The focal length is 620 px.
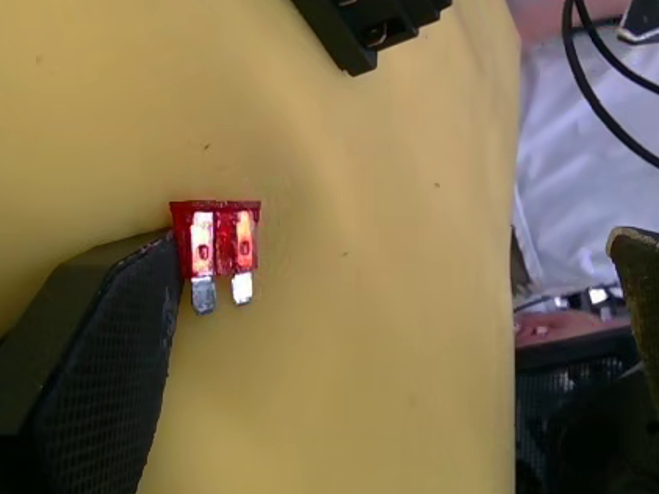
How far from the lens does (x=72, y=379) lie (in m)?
0.063

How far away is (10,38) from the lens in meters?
0.078

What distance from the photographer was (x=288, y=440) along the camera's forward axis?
0.382 ft

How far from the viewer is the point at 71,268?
0.256ft

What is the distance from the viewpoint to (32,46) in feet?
0.265

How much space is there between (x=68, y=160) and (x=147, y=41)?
0.028m

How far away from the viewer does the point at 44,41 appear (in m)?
0.083

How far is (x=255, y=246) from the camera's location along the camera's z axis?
112mm

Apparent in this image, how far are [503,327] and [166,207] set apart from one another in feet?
0.679

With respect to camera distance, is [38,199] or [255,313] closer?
[38,199]

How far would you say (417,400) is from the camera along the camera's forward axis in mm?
170

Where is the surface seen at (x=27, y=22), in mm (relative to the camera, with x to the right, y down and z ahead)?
(-39, -29, 80)

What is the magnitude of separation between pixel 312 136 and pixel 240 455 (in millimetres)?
76

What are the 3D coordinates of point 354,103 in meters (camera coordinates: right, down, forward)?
(0.007, -0.041, 0.178)

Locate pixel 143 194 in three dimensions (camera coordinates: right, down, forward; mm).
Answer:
(-28, -8, 96)

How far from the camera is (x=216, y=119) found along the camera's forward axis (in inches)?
4.51

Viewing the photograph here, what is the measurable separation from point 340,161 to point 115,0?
0.254 ft

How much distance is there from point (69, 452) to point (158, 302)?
0.081 feet

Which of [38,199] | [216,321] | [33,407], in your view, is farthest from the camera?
[216,321]

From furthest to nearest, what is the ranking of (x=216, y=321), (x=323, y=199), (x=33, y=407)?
1. (x=323, y=199)
2. (x=216, y=321)
3. (x=33, y=407)

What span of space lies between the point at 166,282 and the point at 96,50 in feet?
0.116

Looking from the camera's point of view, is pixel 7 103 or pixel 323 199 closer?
pixel 7 103
